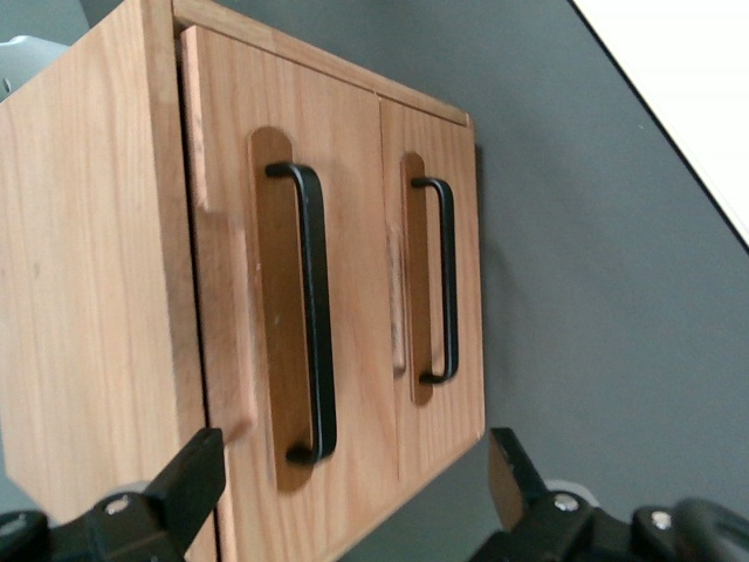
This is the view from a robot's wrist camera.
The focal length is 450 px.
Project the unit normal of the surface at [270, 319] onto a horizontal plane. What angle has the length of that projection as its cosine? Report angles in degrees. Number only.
19
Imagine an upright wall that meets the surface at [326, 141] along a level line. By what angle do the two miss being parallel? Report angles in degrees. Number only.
0
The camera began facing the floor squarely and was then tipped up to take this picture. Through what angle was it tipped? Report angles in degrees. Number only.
39
